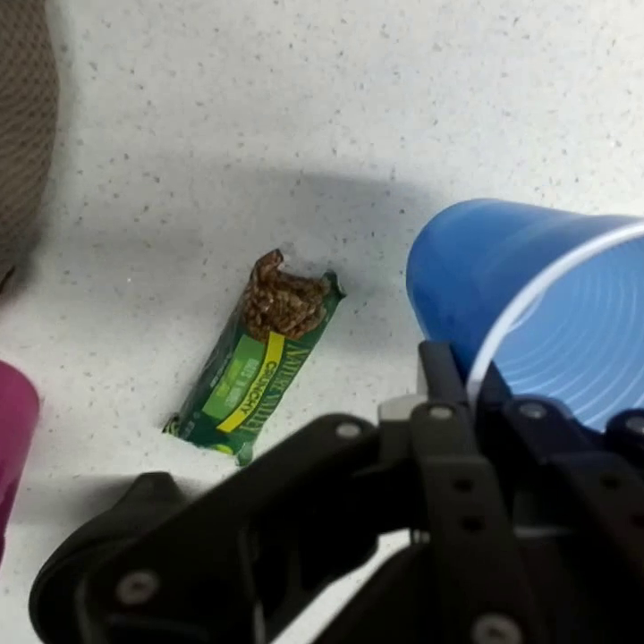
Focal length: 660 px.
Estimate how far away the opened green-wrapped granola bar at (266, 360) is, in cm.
32.6
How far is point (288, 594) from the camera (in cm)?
10.7
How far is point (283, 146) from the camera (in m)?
0.29
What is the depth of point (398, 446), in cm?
12.7
